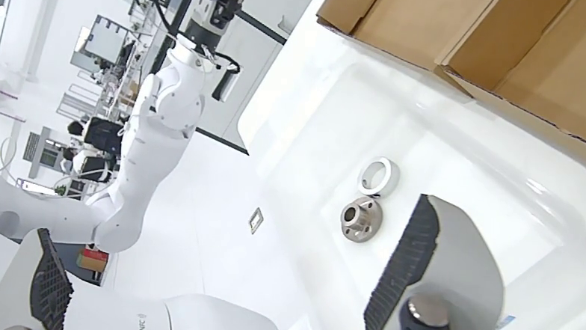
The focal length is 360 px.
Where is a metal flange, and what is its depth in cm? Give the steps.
Location: (360, 219)
Endpoints: (345, 236), (377, 203)
Size in the image = sqrt((377 - 345)^2 + (236 - 203)^2) = 46 px
Actual size ≈ 5.6 cm
Distance from the camera = focal length * actual size / size in the image = 360 * 5.6 / 46 = 43.8 cm
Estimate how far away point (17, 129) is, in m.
5.770
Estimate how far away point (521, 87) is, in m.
0.319
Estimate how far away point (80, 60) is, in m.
5.518
